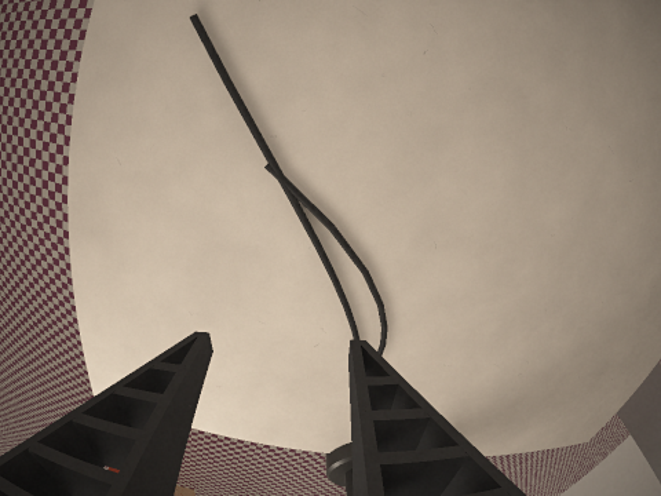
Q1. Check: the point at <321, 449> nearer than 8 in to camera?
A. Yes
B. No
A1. B. No

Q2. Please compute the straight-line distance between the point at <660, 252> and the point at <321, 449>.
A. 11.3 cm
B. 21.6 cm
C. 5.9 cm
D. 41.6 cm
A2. D. 41.6 cm

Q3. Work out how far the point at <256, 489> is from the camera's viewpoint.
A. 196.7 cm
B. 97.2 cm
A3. A. 196.7 cm

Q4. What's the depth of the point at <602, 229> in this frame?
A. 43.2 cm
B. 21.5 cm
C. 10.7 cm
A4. B. 21.5 cm

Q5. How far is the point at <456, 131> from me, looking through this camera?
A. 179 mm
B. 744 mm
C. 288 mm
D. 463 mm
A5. A. 179 mm

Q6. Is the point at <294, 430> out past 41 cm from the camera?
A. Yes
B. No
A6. B. No

